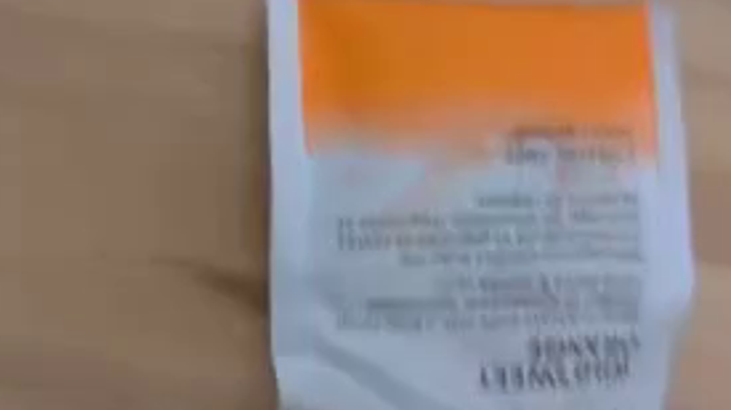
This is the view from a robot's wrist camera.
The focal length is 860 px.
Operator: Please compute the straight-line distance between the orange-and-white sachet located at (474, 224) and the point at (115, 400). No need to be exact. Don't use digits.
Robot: six centimetres
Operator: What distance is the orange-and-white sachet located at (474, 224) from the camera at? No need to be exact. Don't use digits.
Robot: fourteen centimetres
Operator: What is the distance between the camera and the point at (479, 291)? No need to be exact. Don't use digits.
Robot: fourteen centimetres
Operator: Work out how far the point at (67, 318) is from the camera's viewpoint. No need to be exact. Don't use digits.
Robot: twelve centimetres
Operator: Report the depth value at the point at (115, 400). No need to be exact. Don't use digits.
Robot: twelve centimetres
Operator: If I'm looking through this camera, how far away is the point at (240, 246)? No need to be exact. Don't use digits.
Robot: thirteen centimetres
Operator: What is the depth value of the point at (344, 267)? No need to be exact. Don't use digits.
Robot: thirteen centimetres
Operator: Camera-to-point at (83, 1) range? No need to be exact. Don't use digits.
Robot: thirteen centimetres
